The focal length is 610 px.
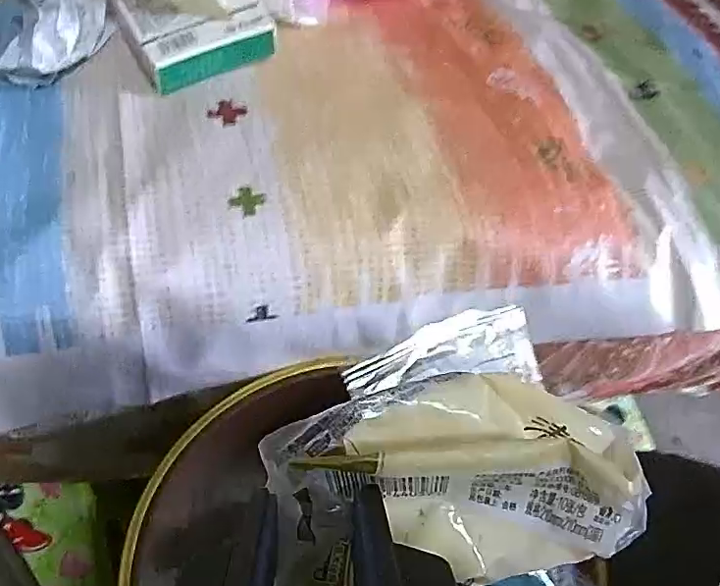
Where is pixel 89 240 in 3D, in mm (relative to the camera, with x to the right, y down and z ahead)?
(-119, -25, 248)

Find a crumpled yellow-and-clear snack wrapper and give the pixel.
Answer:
[482,480]

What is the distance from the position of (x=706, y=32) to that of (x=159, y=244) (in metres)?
0.64

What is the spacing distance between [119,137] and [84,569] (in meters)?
0.38

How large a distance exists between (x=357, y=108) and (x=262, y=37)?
6.6 centimetres

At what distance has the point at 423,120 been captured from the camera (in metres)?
0.34

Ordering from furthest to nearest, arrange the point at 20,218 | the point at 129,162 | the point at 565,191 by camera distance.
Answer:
the point at 565,191, the point at 129,162, the point at 20,218

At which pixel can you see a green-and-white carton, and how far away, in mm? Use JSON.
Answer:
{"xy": [205, 38], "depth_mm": 296}

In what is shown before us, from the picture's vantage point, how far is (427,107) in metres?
0.34

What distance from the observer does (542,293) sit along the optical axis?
0.33 metres

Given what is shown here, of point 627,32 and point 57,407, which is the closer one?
point 57,407

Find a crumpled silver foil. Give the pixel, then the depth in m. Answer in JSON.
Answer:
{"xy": [48, 19], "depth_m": 0.286}

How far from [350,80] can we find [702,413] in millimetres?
1000

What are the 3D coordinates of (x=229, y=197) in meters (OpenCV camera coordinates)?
(-0.060, -0.045, 0.274)

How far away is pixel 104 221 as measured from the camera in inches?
9.98

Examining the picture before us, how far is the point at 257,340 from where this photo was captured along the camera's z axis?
280 mm

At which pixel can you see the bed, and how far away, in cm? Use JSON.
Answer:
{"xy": [205, 205], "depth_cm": 26.9}

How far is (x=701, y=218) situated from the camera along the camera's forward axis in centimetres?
38.4

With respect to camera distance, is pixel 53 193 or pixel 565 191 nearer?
pixel 53 193

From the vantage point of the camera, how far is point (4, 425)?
248 mm

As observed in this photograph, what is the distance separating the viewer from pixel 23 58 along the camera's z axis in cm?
28.1
